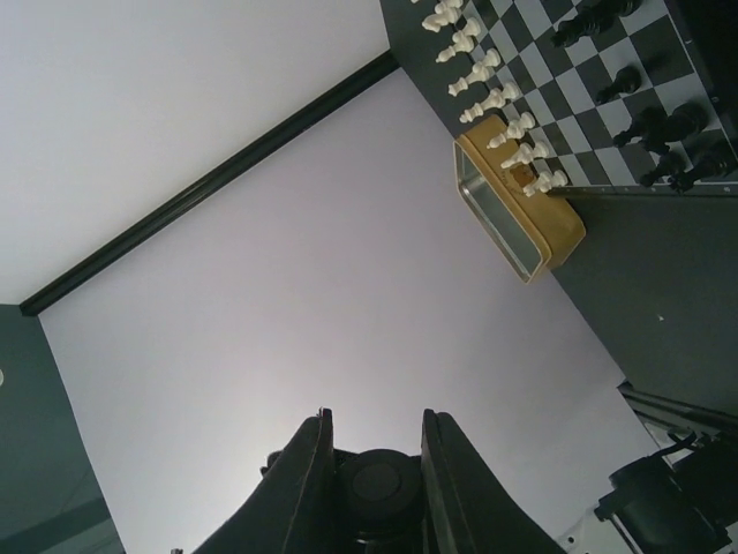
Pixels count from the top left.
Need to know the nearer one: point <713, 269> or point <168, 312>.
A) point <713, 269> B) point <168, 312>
A)

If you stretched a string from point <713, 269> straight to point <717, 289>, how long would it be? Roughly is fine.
0.02 meters

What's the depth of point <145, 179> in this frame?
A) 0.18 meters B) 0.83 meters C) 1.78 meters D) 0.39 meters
B)

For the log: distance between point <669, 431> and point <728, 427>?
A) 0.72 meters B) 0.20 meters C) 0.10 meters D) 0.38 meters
B)

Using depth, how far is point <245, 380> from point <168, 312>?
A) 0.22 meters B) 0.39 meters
A)

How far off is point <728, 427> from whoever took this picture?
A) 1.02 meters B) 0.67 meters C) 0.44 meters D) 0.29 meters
C)

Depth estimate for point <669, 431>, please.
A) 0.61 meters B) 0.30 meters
A)

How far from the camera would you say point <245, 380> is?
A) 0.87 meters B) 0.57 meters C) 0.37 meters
A)

